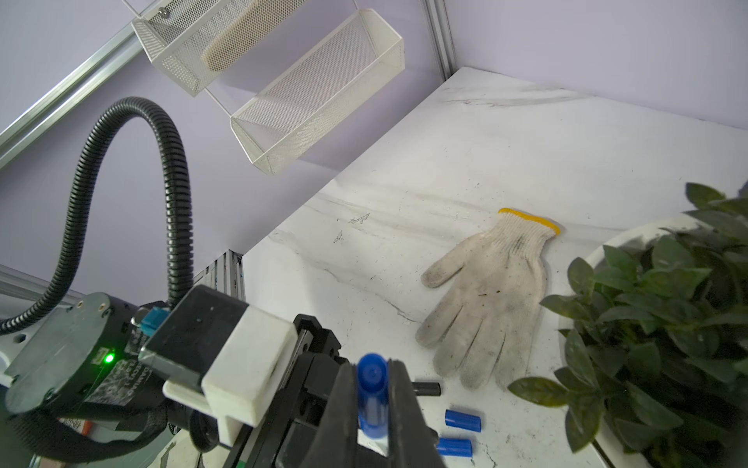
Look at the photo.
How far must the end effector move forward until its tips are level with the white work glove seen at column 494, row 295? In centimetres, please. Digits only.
18.9

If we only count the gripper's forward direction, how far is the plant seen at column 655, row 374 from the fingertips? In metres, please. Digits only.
0.018

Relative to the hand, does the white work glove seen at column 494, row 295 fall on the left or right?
right

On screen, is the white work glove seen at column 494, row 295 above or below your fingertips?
above

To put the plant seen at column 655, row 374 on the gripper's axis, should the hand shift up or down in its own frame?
down

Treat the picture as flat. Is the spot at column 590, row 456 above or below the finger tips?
below

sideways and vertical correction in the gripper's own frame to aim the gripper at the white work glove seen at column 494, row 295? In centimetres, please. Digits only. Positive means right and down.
[15.7, 12.8]

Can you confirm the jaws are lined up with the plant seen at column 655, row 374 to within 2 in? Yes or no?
no

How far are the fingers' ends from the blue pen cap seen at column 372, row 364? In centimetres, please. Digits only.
1.1

